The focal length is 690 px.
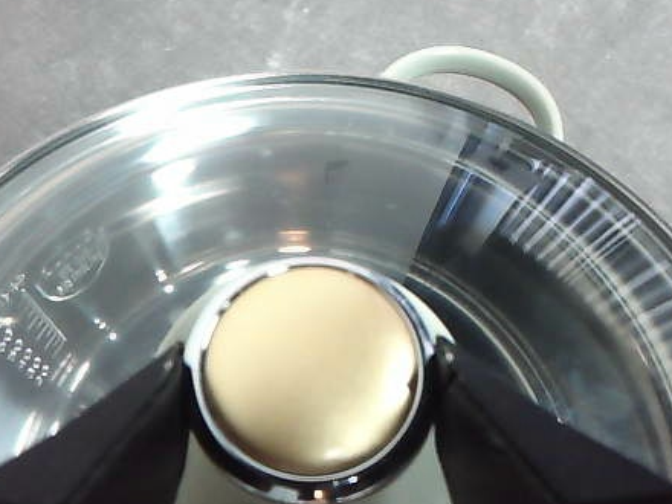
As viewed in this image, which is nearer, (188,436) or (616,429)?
(188,436)

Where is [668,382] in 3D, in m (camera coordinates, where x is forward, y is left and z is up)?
(0.206, -0.095, -0.037)

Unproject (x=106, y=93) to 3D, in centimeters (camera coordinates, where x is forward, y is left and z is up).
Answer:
(39.2, 13.2, 9.1)

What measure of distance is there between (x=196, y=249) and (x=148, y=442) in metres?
0.156

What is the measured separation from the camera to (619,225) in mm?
218

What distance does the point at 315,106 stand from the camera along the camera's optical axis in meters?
0.233

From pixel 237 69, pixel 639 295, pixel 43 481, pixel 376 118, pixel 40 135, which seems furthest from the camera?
pixel 237 69

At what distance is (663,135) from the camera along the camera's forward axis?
1.294 ft

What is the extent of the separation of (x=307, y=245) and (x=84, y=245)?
3.19 inches

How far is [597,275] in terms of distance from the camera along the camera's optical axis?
0.221 metres

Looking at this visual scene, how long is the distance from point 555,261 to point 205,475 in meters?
0.147

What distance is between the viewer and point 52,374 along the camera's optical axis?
233 millimetres

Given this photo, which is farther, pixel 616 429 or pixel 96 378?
pixel 96 378

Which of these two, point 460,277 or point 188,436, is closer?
point 188,436

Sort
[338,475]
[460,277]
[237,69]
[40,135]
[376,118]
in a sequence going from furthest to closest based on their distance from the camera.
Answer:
[237,69], [40,135], [460,277], [376,118], [338,475]

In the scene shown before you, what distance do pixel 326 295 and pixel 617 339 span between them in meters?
0.135

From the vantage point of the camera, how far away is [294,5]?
428 mm

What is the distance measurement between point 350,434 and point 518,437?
27mm

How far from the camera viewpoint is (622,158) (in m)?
0.387

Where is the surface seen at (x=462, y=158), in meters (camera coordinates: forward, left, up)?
(0.233, -0.042, 0.032)

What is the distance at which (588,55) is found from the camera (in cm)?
41.8

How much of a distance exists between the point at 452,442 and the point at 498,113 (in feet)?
0.474

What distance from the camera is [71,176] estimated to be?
8.52 inches
